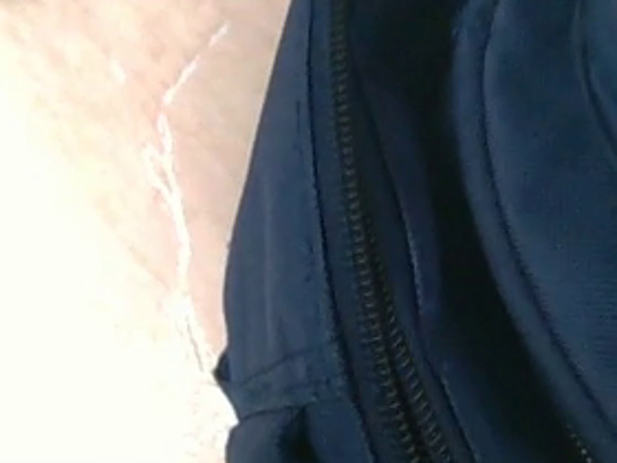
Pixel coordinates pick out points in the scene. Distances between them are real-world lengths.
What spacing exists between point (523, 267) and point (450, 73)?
3.6 cm

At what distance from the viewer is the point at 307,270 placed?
131 mm

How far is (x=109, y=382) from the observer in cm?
19.7

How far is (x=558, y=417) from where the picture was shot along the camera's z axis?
0.450ft

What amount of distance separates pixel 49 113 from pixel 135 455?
7.8 cm

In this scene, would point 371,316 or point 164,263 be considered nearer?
point 371,316

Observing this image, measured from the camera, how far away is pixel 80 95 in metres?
0.197

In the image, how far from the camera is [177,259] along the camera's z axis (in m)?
0.196

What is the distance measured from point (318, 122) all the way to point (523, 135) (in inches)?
1.43

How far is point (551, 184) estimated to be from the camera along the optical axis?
0.140 meters

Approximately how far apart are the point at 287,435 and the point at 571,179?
0.062 meters

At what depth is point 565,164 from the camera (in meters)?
0.140

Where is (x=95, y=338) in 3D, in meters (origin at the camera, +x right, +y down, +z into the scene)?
(-0.046, 0.024, 0.197)

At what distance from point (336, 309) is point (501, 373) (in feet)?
0.110

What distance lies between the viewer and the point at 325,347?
0.129 meters

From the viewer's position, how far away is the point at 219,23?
195 mm

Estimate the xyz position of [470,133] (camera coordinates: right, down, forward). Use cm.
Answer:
(2.7, -1.7, 14.4)

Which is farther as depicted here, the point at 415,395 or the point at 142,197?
the point at 142,197

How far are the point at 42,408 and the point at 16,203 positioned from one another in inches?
1.79

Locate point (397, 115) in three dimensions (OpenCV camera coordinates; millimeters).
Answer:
(16, -20, 151)
